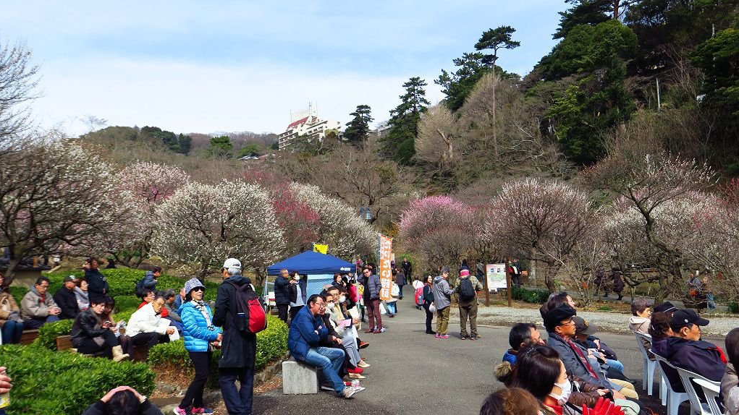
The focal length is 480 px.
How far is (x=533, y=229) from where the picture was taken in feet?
70.5

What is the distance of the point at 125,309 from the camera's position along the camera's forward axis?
1504 centimetres

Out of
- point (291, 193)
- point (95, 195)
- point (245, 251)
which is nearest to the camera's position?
point (95, 195)

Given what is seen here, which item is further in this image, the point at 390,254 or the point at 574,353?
the point at 390,254

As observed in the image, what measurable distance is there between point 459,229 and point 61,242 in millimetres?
21243

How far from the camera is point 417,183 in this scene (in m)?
52.3

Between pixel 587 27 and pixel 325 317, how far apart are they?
45591 millimetres

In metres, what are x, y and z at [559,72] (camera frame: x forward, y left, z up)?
(46.67, -18.60, 13.24)

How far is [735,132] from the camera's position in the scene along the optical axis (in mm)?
30365

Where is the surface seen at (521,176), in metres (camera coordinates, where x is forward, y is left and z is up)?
(41.45, -13.24, 2.74)

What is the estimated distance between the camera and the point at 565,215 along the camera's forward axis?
21.4m

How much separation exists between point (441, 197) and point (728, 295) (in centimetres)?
2551

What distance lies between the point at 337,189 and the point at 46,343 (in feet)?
116

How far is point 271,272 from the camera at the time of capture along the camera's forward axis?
47.8 feet

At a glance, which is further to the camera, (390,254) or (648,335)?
(390,254)

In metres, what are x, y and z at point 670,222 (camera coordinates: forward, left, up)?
(19.75, -12.49, -0.62)

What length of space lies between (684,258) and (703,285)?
1.19 meters

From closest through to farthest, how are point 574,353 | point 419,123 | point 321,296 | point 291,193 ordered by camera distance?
point 574,353
point 321,296
point 291,193
point 419,123

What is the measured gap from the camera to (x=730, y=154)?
30.0 meters

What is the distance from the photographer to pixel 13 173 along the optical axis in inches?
502

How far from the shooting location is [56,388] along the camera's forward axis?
14.8 ft

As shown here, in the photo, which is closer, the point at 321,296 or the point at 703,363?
the point at 703,363

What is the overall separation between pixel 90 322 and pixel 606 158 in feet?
108
